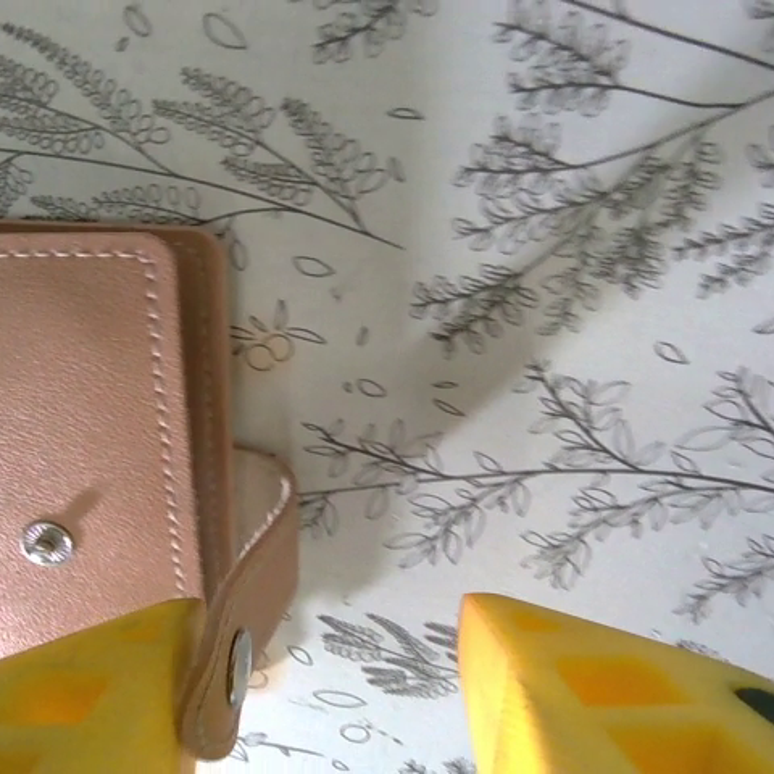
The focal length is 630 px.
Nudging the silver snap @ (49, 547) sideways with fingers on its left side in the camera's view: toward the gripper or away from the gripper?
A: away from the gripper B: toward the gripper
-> B
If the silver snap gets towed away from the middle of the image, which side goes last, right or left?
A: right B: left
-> A
